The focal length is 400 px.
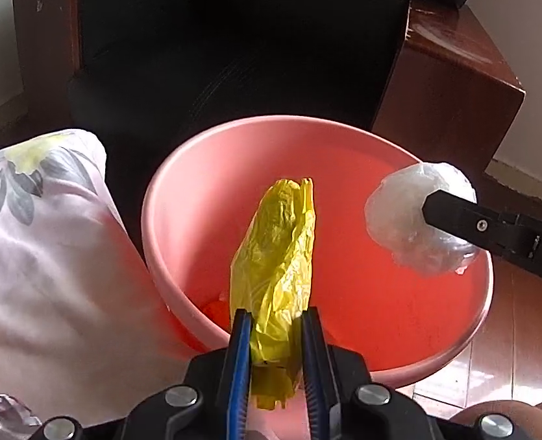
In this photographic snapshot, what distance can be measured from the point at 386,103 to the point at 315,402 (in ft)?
1.606

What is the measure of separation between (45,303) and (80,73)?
60.9cm

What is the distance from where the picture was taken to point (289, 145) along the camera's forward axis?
0.324m

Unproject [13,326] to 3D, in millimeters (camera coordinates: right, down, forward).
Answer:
(-145, 60, 186)

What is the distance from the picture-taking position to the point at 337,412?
0.251 feet

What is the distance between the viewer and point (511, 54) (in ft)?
3.191

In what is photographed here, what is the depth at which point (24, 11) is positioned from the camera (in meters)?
0.590

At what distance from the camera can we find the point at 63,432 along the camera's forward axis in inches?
2.59

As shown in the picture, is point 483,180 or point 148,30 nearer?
point 148,30

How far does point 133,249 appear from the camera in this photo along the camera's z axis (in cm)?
24.0

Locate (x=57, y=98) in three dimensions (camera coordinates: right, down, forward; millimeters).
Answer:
(-434, -247, 703)

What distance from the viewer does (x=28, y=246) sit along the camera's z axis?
0.226 m

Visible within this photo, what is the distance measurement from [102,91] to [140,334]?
1.900 feet

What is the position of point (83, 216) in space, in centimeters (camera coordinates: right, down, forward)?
(-12.4, -0.2, 24.4)

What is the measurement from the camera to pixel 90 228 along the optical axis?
9.42 inches

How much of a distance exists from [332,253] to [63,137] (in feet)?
0.859

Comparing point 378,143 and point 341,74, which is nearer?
point 378,143

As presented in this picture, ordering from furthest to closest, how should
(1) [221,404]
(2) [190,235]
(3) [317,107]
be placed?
(3) [317,107]
(2) [190,235]
(1) [221,404]

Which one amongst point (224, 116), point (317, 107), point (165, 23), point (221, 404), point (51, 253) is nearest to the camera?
point (221, 404)

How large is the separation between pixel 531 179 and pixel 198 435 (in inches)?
58.92

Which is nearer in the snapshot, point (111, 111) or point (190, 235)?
point (190, 235)

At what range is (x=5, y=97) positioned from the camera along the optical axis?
3.345 feet

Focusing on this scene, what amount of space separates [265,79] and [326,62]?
0.656 ft
